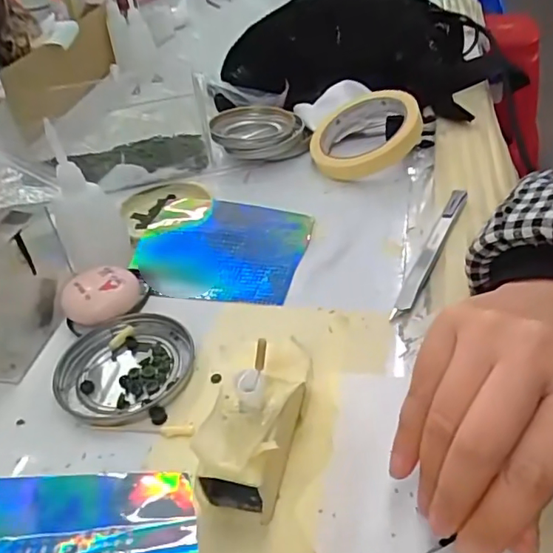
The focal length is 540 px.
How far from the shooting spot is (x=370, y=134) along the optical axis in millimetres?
524

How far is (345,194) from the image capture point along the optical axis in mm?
450

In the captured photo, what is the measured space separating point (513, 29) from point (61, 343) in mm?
1804

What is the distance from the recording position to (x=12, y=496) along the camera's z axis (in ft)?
0.52

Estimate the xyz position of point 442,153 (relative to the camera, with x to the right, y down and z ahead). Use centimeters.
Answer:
(14.6, -10.8, 46.9)

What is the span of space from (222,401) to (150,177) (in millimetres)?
295

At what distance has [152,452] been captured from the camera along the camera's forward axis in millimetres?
275

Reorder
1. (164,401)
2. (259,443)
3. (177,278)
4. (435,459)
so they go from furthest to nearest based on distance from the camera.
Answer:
(177,278), (164,401), (259,443), (435,459)

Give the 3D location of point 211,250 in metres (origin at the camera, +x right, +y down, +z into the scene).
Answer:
(-0.048, -0.019, 0.395)

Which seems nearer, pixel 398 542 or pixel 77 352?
pixel 398 542

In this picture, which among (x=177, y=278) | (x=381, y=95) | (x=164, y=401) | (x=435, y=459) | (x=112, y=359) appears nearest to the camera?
(x=435, y=459)

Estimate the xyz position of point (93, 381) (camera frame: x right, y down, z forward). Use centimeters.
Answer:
(-10.7, 6.2, 31.7)

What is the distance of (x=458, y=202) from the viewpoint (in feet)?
1.30

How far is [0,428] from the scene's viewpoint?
0.30m

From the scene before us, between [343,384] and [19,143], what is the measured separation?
38.7cm

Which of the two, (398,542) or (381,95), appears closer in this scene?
(398,542)

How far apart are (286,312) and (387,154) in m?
0.18

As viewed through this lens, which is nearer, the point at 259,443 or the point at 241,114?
the point at 259,443

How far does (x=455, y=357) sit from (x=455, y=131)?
34.9 cm

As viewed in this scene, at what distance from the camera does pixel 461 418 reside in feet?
0.65

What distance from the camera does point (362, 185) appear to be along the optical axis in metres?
0.46

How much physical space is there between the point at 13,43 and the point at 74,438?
1.620 ft

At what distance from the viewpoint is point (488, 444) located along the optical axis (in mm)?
187
